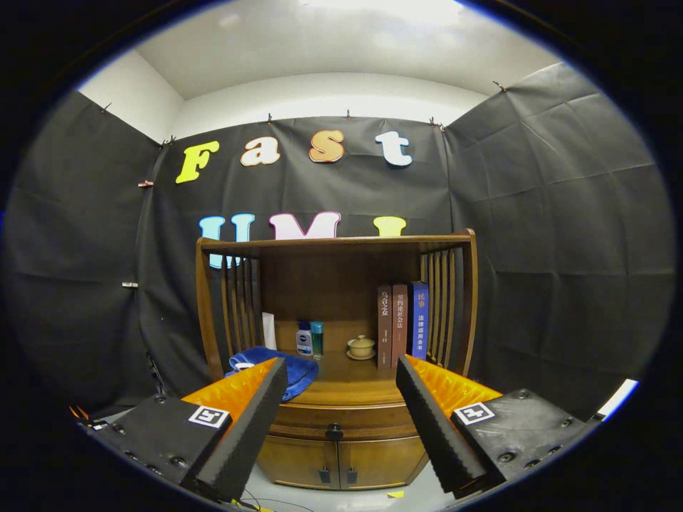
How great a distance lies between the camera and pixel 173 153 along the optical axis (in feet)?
3.694

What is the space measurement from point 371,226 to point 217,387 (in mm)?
993

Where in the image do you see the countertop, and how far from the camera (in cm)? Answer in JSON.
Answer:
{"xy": [350, 388], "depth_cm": 44.6}

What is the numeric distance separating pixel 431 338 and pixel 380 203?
2.373 feet

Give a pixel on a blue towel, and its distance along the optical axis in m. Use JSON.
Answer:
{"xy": [299, 374], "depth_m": 0.450}

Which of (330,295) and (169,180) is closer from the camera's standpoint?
(330,295)

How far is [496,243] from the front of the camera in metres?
0.856

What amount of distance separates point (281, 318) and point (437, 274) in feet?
1.688

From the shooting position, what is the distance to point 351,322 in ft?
2.366

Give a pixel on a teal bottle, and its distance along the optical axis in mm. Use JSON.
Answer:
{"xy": [318, 338], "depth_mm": 646}

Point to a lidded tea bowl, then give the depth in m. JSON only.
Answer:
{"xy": [360, 347], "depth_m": 0.608}

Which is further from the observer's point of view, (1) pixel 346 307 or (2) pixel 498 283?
(2) pixel 498 283

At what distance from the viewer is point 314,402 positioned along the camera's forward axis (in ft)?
1.250

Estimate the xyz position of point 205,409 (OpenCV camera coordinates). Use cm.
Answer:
(-5.2, 6.6, 5.7)

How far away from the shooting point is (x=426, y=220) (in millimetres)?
1033

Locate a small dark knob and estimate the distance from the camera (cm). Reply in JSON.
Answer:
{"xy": [334, 430], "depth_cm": 34.3}

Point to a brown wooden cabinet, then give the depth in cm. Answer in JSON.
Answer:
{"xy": [336, 313], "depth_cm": 72.7}

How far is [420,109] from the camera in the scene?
113.1cm

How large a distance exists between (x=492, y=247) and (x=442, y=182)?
0.452 metres

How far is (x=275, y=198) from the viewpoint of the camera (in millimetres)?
1065

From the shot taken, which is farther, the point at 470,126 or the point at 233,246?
the point at 470,126

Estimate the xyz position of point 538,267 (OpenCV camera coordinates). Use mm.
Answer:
(754, 40, 649)

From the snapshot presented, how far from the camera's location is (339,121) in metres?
1.109
